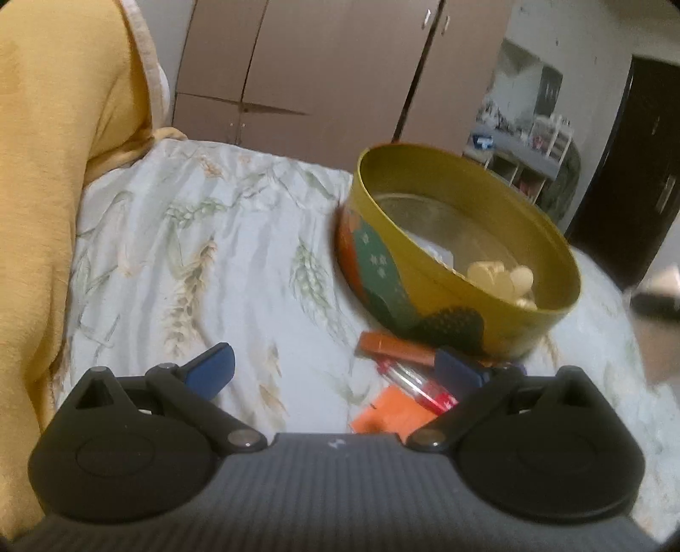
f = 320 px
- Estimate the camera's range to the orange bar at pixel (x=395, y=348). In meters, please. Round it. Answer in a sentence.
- The distance between the lens and the orange bar at pixel (x=395, y=348) is 0.23 m.
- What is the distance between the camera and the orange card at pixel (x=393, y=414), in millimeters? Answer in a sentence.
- The range from the camera to the orange card at pixel (x=393, y=414) is 198 mm.
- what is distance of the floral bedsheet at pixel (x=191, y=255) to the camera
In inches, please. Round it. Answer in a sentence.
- The distance from the camera to the floral bedsheet at pixel (x=191, y=255) is 10 in.
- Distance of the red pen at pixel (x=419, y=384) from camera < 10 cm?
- nope
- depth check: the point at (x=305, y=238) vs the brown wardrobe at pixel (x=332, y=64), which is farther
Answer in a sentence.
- Comparing how far the point at (x=305, y=238) and the brown wardrobe at pixel (x=332, y=64) are from the camera, the farther is the brown wardrobe at pixel (x=332, y=64).
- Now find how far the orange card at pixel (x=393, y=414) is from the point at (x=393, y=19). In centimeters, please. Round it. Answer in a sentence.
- A string stretched from the point at (x=393, y=19) to the orange card at pixel (x=393, y=414) would measure 167 cm.
